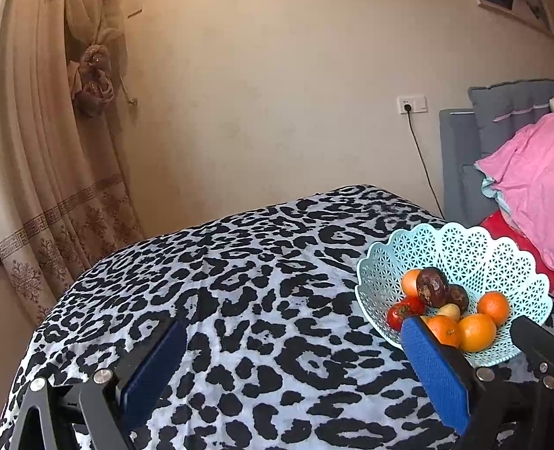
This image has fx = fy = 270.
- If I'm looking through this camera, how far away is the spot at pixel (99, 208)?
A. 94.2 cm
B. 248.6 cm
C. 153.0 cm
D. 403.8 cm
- A
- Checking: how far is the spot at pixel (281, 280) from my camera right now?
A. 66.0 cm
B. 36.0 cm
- B
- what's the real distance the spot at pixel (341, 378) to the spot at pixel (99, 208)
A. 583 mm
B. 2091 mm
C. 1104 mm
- C
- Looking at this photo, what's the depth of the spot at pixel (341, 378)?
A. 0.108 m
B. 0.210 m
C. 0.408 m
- B
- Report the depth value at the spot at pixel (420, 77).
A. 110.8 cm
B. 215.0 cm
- A
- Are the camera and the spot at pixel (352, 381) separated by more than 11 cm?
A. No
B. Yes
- B
